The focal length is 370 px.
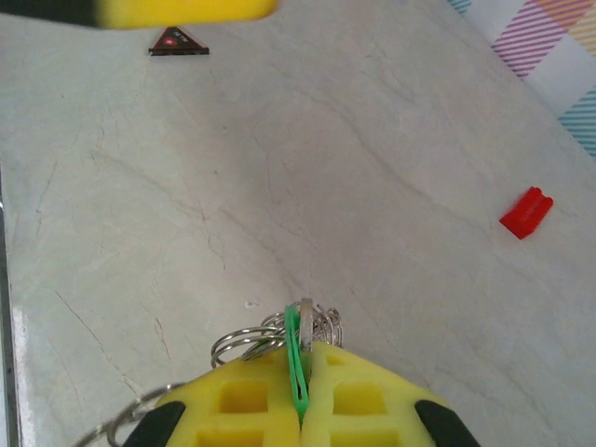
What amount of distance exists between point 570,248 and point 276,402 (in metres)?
0.48

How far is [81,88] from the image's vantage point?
372 millimetres

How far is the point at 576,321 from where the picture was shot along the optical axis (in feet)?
1.20

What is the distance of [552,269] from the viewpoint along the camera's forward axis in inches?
15.49

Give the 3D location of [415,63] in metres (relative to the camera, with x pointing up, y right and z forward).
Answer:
(0.239, 0.181, 0.539)

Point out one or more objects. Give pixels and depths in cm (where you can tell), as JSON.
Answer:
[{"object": "keyring", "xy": [318, 324]}, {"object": "green key", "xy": [296, 359], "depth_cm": 7.6}]

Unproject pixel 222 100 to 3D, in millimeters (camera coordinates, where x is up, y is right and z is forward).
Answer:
(140, -80, 409)

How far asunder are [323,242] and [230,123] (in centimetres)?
16.6

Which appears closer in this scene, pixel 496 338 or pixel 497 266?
pixel 496 338

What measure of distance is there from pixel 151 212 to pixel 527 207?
398 mm

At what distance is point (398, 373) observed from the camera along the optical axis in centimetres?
29.7

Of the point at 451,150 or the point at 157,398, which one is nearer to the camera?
the point at 157,398

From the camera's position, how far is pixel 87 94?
36.9 centimetres

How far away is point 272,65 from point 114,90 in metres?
0.19

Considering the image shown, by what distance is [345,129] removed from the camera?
0.43m

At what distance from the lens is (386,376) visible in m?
0.07

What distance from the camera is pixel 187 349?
0.27 m

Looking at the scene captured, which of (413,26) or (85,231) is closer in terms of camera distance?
(85,231)
